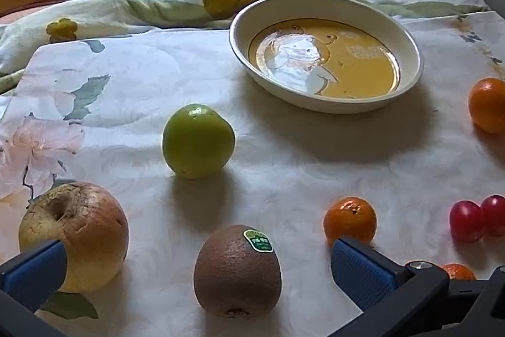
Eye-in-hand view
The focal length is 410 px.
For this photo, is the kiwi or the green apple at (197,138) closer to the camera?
the kiwi
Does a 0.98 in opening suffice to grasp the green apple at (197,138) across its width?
nope
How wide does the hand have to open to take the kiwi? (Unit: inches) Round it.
~2 in
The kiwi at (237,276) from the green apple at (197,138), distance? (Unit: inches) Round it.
~4 in
